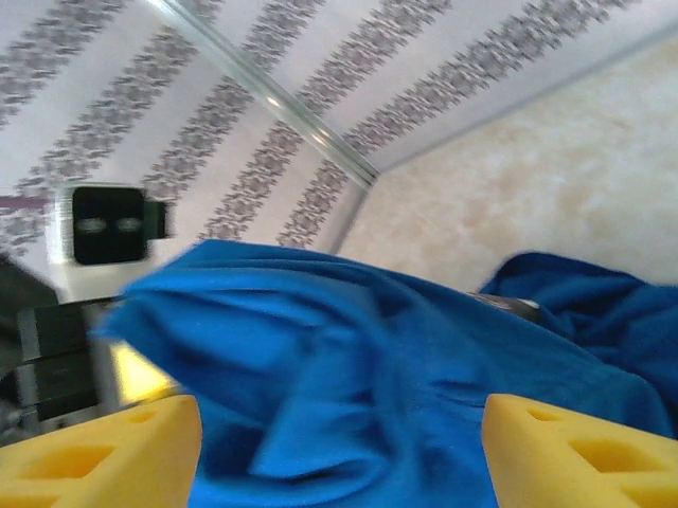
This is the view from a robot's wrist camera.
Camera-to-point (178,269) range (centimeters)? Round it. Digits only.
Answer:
17
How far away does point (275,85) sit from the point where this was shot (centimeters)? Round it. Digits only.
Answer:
86
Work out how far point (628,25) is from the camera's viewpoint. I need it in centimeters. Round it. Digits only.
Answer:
50
